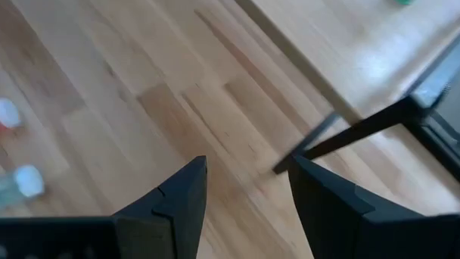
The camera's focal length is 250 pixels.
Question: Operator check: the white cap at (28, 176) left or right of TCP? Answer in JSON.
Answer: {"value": "left"}

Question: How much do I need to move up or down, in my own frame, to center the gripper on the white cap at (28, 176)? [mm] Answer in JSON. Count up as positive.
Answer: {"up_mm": -60}

